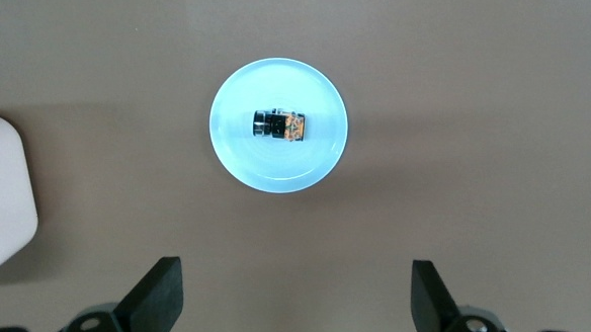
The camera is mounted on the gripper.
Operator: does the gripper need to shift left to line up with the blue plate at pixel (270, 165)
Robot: yes
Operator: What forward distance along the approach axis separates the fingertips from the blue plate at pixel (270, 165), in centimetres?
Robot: approx. 38.2cm
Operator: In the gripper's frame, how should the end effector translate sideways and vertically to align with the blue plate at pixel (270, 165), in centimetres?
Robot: 6.3cm left, 3.8cm down
